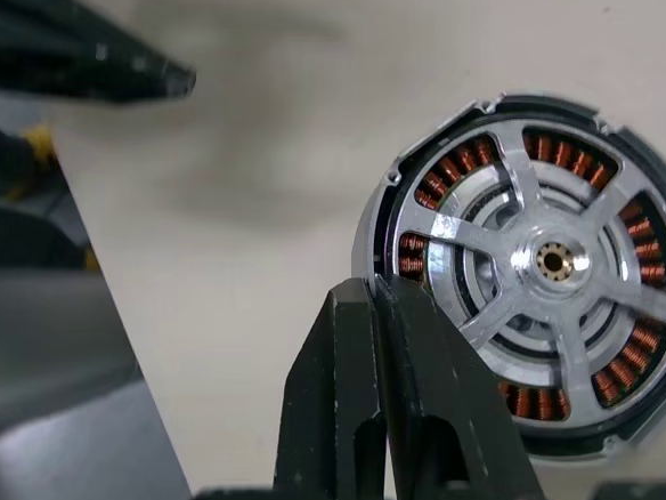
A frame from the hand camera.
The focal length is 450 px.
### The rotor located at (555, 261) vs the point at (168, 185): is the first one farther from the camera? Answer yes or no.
No.

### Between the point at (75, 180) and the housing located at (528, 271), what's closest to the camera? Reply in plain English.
Depth-wise, of the point at (75, 180) and the housing located at (528, 271), the nearer is the housing located at (528, 271).

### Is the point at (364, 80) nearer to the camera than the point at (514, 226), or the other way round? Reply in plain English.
Between the point at (514, 226) and the point at (364, 80), the one that comes first in depth is the point at (514, 226).

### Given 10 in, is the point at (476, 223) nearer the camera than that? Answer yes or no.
Yes.

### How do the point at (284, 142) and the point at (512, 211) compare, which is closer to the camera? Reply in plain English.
Measured from the camera, the closer of the point at (284, 142) and the point at (512, 211) is the point at (512, 211).

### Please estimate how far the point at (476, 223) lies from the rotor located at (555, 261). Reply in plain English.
The Euclidean distance from the point at (476, 223) to the rotor located at (555, 261) measures 0.8 in.

